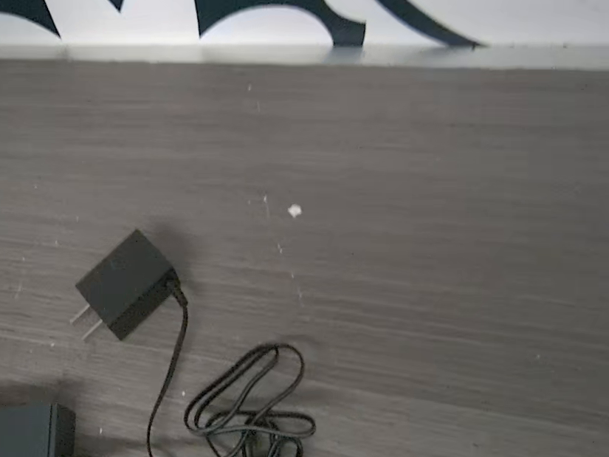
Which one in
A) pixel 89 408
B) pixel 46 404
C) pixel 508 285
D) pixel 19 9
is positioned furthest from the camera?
pixel 19 9

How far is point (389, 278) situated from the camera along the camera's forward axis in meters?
0.295

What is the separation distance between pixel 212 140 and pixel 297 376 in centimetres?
16.2

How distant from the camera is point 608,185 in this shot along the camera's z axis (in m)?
0.327

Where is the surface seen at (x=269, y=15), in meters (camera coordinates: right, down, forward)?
(-0.031, -0.143, 0.396)

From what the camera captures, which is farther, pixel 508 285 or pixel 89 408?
pixel 508 285

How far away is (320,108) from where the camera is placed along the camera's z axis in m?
0.356

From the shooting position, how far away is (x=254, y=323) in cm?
27.9

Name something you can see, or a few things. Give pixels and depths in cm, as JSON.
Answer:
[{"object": "black adapter", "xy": [125, 283], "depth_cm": 26.2}]

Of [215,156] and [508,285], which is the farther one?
[215,156]

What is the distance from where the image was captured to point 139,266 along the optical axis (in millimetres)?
267

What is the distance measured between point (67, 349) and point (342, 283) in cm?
16.5

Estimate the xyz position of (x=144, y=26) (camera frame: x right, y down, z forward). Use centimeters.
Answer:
(-13.0, -15.1, 40.6)

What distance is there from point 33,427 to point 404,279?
21.4 centimetres

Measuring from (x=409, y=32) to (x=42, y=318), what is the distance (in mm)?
310

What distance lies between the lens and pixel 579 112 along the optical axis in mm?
353

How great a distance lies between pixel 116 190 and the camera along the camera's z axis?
1.059 feet

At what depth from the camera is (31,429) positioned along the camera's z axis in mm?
220
